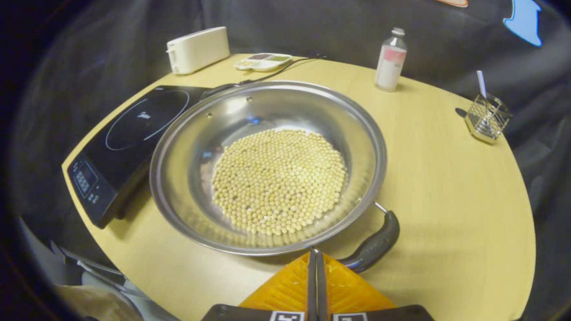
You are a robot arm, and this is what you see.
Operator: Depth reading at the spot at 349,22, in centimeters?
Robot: 49.7 cm
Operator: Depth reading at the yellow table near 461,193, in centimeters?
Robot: 22.6 cm
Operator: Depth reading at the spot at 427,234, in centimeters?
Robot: 19.2 cm
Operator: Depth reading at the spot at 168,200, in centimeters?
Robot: 19.4 cm
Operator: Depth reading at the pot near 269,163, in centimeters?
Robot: 27.2 cm
